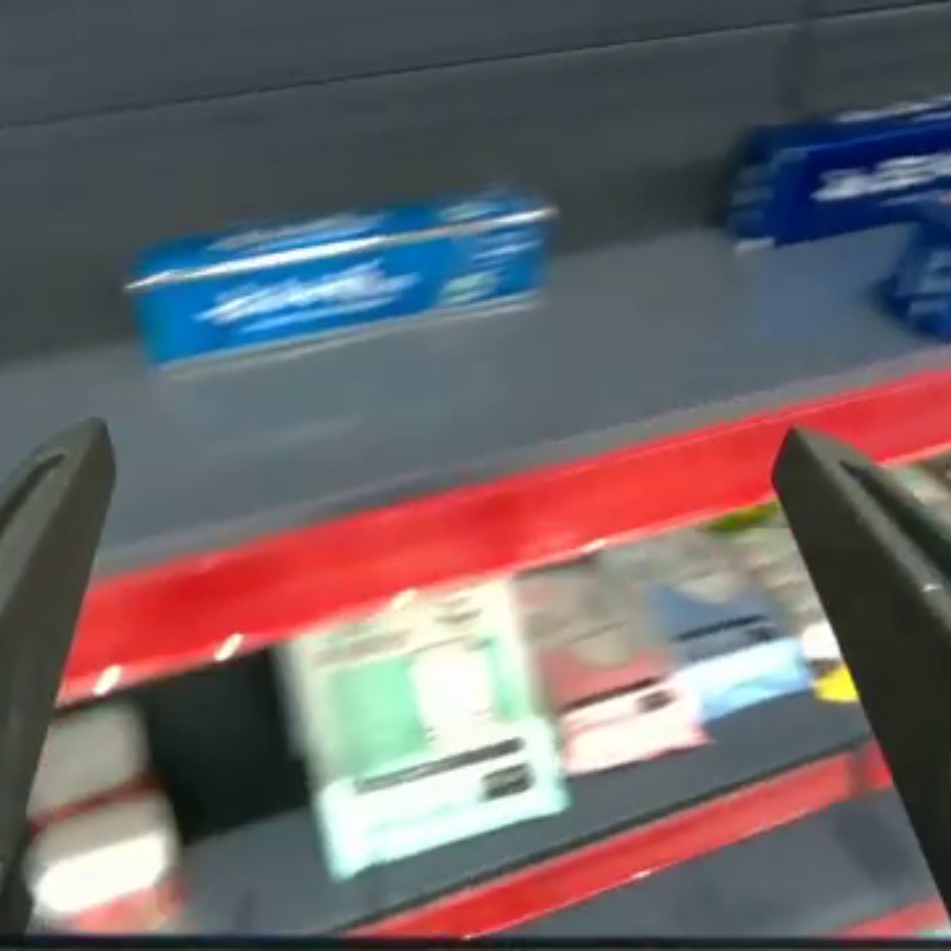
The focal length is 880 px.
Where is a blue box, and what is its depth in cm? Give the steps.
Pixel: (260, 286)
Opposite edges: (135, 306), (545, 238)
Apparent size = √((545 - 135)² + (306 - 238)²) = 416 px
True size ≈ 19.3 cm
Distance from the camera = focal length · true size / apparent size = 880 · 19.3 / 416 = 40.8 cm
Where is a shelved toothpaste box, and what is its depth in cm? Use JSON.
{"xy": [841, 170], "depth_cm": 44.6}
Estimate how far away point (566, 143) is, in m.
0.465
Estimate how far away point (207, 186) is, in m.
0.431
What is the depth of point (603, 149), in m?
0.470
